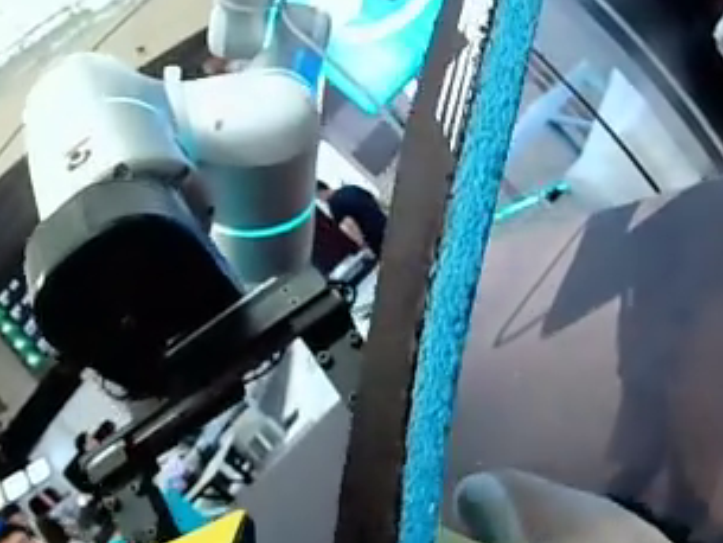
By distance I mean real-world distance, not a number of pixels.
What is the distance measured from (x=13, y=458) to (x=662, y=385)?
26.829 feet

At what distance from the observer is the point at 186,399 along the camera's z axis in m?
0.19

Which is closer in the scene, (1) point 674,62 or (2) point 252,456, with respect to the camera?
(1) point 674,62

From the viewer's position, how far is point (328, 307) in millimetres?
191

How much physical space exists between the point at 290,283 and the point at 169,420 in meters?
0.08

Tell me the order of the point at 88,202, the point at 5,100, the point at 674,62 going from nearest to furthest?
1. the point at 88,202
2. the point at 674,62
3. the point at 5,100

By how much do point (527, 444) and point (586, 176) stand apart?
1.97m

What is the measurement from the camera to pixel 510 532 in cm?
9.5

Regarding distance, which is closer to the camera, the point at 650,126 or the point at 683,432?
the point at 683,432

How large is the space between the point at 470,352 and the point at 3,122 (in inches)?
234.86

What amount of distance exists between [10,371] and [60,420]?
3.520 feet

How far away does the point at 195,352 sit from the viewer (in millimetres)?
193

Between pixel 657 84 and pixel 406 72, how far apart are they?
0.91m

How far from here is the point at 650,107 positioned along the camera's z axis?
5.301 feet

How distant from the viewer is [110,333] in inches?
6.76

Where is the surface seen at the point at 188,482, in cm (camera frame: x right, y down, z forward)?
(-73.7, 89.5, 191.9)

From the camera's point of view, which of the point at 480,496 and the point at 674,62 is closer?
the point at 480,496

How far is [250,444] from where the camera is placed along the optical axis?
2368 mm

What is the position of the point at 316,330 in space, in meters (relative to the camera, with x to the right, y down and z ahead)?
(-0.017, 0.023, 0.191)

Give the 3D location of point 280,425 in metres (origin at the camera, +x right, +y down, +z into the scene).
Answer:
(-0.448, 0.859, 2.689)

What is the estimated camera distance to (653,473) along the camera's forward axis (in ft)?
0.67

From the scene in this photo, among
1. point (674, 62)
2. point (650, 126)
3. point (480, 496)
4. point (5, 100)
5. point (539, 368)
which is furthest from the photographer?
point (5, 100)

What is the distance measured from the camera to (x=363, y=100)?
157.3cm
